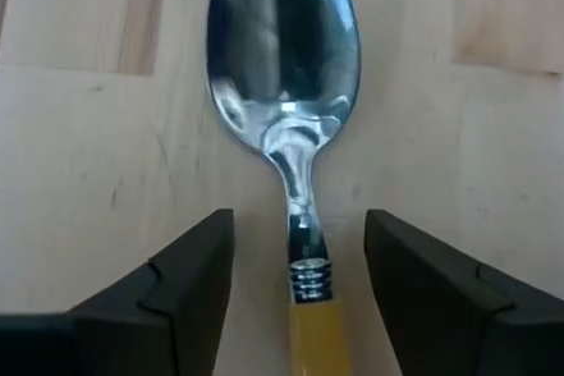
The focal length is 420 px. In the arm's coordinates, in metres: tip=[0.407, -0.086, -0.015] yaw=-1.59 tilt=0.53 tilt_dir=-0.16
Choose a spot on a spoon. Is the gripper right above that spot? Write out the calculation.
Spoon: at (284, 60)
Spot straight below the gripper: (302, 225)
Offset right in the image ≈ -0.005 m
Offset up in the image ≈ 0.042 m
Image right, in the arm's axes = (cos(yaw), sin(yaw)) = (cos(-1.59), sin(-1.59)) = (-0.019, -1.000)
Image up, in the arm's axes = (-sin(yaw), cos(yaw)) = (1.000, -0.019)
Move = offset right · image right + offset up · image up = -0.005 · (-0.019, -1.000) + 0.042 · (1.000, -0.019) = (0.042, 0.004) m
Target = tip + move = (0.407, -0.086) + (0.042, 0.004) = (0.449, -0.082) m
Length of the move = √(0.042² + 0.004²) = 0.042 m
Lined up (within 0.02 m)? 0.042 ≥ 0.02, so no
